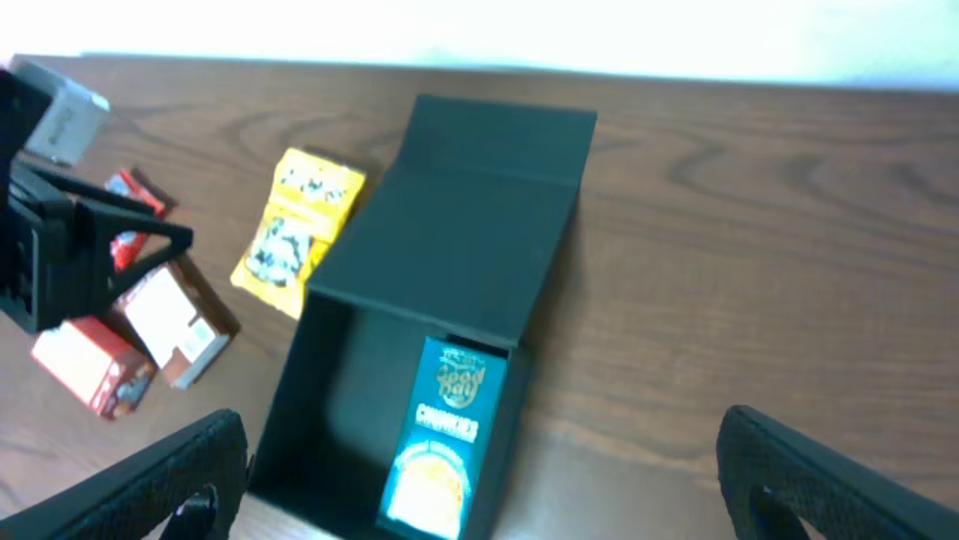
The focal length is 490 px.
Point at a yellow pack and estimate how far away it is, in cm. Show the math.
Location: (318, 185)
Edge pixels: (261, 298), (327, 159)
Apparent span = sqrt((327 - 261)^2 + (298 - 159)^2) = 154 px
Physical span: about 16.5 cm
Depth = focal length * physical span / apparent span = 490 * 16.5 / 154 = 52.5 cm
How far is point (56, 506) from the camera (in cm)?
6.2
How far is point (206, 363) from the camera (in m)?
0.53
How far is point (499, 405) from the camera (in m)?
0.37
